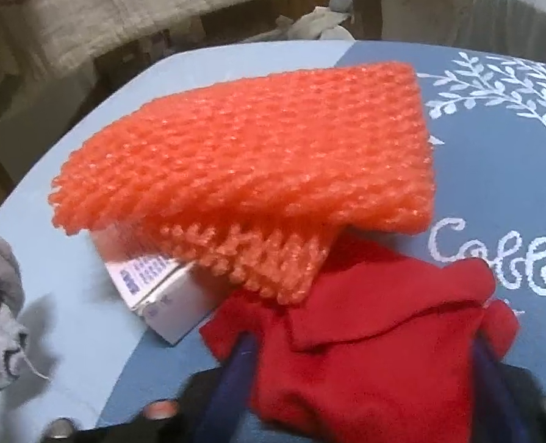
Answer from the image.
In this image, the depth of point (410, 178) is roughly 11 cm.
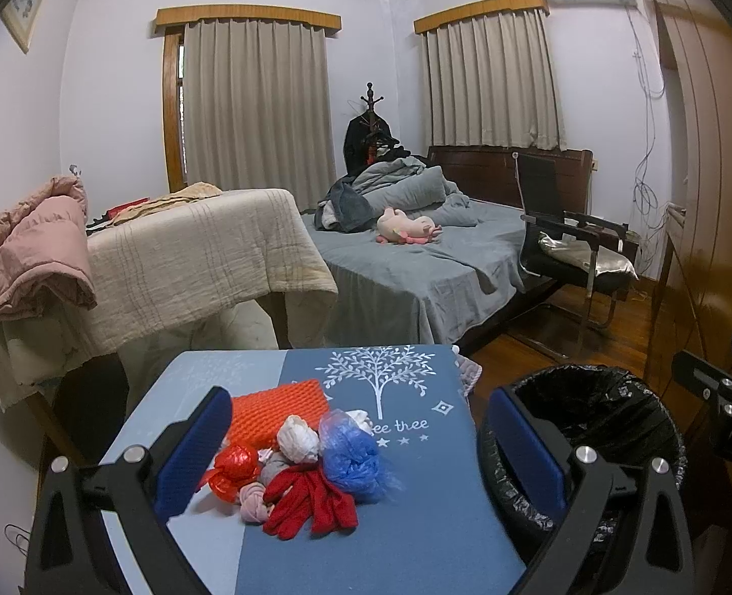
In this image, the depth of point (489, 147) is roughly 259 cm.
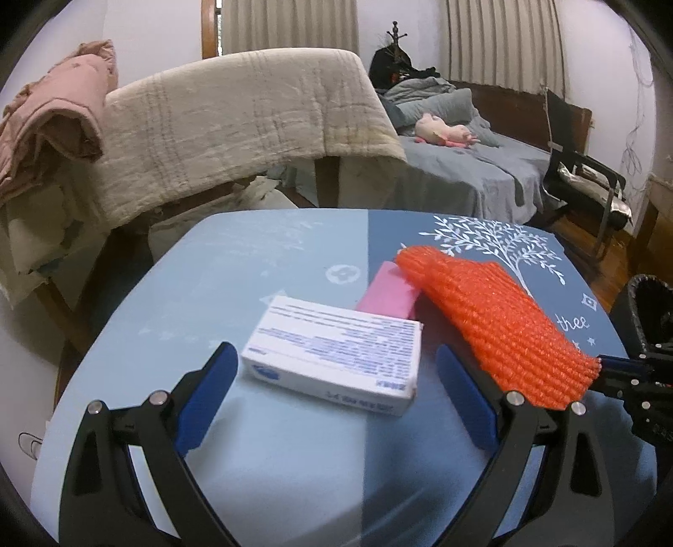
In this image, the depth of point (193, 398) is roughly 7 cm.
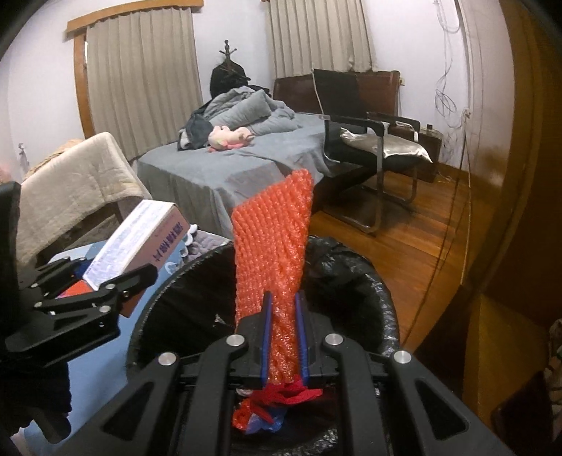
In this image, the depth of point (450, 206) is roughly 142 cm.
